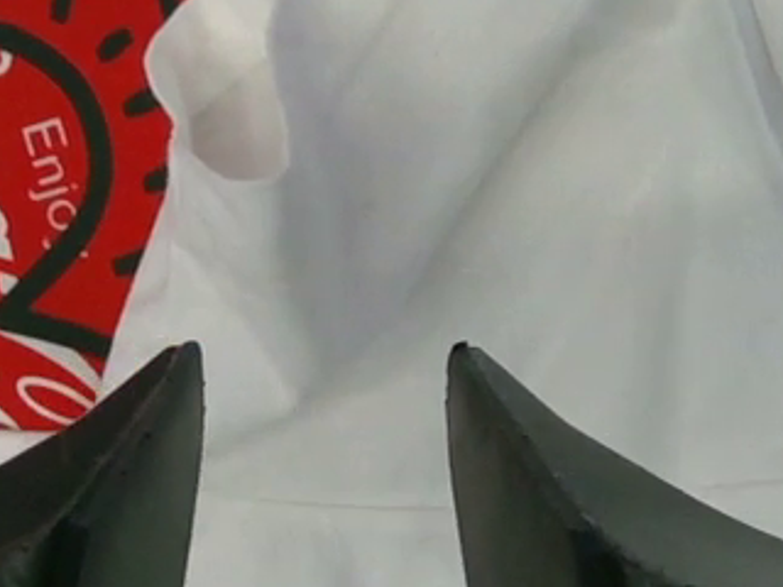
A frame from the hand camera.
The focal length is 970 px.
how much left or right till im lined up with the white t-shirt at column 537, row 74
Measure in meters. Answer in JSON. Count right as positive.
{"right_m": 0.053}
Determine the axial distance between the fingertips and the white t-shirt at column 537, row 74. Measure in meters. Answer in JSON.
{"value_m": 0.107}
